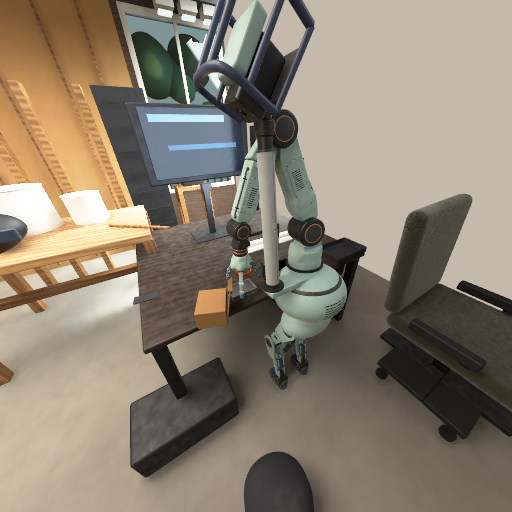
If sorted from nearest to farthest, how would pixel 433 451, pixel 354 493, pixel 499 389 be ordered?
pixel 499 389, pixel 354 493, pixel 433 451

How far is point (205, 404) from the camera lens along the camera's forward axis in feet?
3.551

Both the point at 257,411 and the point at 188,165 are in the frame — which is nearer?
the point at 257,411

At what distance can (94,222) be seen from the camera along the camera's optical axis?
1.679 meters

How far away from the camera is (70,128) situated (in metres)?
2.244

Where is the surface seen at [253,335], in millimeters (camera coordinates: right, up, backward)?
(-22, -706, -1701)

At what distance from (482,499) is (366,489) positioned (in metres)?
0.527

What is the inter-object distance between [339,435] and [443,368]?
0.775m

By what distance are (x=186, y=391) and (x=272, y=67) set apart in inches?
57.86

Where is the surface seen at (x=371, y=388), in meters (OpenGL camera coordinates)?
(0.793, -0.909, -1.314)

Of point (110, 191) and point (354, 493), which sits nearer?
point (354, 493)

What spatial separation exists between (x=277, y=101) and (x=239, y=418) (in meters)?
1.574

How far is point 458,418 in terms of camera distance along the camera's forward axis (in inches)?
42.02

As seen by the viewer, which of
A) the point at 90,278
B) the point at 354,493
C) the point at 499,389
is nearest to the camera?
the point at 499,389

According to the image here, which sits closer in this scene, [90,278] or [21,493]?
[21,493]

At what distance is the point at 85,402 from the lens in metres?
1.305

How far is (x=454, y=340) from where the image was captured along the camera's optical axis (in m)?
0.983

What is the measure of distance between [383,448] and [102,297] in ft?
9.120

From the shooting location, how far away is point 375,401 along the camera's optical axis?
125.0 cm

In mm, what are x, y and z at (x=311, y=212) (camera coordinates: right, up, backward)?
(216, 169, -744)

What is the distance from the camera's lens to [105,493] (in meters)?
0.961

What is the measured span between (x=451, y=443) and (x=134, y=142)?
3.406 metres

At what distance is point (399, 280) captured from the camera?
1.039 metres
